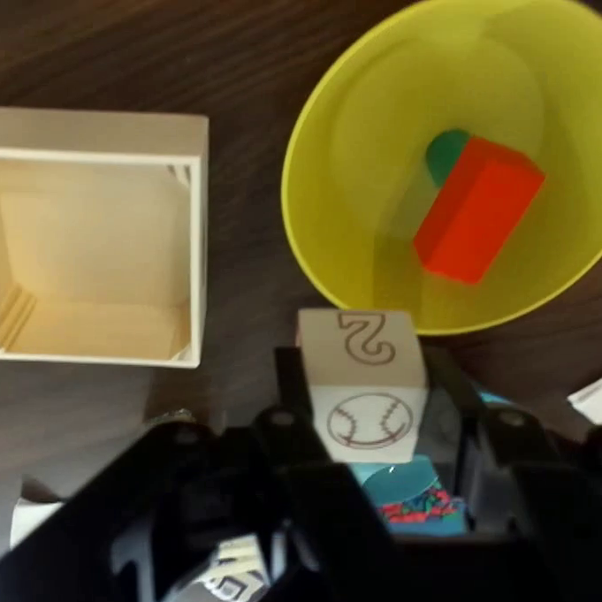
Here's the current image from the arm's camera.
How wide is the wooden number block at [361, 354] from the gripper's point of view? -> 2.8 centimeters
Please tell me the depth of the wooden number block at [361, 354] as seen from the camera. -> 15.7 centimeters
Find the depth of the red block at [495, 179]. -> 28.4 centimeters
